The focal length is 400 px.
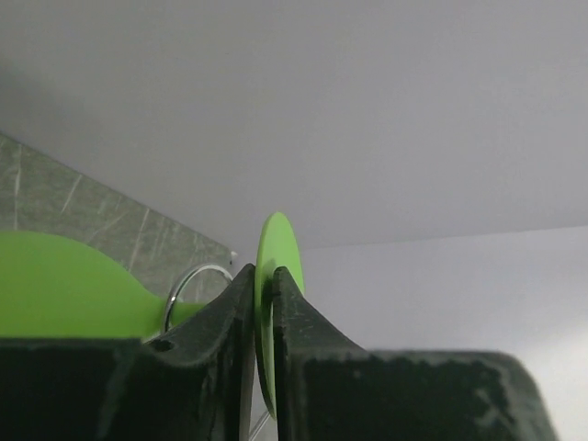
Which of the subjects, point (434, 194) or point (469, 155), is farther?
point (434, 194)

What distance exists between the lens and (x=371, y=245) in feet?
3.026

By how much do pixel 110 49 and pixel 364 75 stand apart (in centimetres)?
22.2

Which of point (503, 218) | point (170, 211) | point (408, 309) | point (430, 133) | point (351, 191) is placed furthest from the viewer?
point (408, 309)

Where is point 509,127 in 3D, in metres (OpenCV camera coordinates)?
(0.246, -0.107, 0.458)

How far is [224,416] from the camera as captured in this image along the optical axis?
7.4 cm

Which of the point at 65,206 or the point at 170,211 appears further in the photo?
the point at 170,211

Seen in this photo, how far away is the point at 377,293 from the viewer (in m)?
0.888

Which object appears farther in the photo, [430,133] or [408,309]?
[408,309]

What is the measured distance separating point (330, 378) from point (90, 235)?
0.574 metres

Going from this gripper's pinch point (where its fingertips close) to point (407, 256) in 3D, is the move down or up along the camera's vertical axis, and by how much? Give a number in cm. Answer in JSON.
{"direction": "down", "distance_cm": 6.3}

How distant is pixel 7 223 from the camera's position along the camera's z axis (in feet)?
1.380

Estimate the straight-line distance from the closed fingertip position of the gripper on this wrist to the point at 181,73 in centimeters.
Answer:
27.2

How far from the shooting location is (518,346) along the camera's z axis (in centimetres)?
78.3

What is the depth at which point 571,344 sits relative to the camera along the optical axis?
2.496 ft

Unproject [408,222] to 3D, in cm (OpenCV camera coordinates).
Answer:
(22.2, 0.4, 77.8)

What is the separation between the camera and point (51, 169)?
48.4cm

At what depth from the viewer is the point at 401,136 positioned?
1.550 feet

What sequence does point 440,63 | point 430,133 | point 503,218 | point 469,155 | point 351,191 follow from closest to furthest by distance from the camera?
point 440,63 < point 430,133 < point 469,155 < point 351,191 < point 503,218

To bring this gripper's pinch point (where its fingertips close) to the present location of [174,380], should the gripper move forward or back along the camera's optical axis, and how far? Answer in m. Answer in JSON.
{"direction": "back", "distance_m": 0.105}

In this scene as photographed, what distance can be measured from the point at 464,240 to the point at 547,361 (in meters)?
0.275

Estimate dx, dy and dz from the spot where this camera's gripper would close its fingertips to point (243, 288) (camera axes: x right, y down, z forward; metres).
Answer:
(-0.004, 0.001, -0.036)

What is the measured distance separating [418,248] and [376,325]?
0.195 m

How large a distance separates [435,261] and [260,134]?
0.571m

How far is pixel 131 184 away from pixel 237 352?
0.547 metres

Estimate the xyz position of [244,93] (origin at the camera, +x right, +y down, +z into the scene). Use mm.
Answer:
(-48, -124, 385)

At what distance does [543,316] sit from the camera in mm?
787
